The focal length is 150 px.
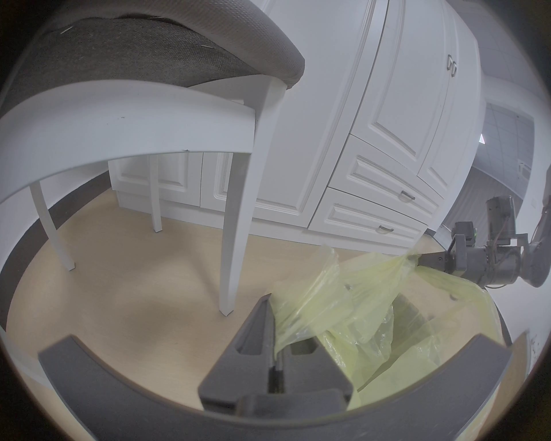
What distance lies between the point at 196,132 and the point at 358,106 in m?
0.480

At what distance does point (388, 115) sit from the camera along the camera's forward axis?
0.343 meters

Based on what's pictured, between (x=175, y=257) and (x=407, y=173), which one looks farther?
(x=407, y=173)

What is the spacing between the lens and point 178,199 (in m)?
0.454

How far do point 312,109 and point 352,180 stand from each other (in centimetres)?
26.4

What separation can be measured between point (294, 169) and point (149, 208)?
55.5 cm

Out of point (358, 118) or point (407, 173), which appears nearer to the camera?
point (358, 118)

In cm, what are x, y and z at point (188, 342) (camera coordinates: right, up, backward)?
(-17.7, -25.0, -22.3)

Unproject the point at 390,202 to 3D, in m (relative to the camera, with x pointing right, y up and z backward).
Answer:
(0.489, 0.074, -0.530)

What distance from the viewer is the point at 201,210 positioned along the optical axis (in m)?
0.496

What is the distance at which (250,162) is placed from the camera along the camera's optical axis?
0.427 ft

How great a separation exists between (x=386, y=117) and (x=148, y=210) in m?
0.916

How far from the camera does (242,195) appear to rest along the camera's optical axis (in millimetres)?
147

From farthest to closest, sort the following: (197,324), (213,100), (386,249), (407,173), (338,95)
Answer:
(386,249) → (407,173) → (338,95) → (197,324) → (213,100)

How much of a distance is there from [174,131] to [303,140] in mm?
397

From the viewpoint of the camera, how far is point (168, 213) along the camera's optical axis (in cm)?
49.1

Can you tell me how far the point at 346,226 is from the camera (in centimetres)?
58.0

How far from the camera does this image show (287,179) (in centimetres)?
45.5

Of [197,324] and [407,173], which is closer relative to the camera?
[197,324]

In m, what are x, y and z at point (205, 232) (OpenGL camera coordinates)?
(-0.252, -0.046, -0.509)

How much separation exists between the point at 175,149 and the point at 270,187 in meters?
0.403

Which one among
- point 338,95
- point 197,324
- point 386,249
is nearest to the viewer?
point 197,324

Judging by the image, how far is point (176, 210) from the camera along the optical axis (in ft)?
1.597
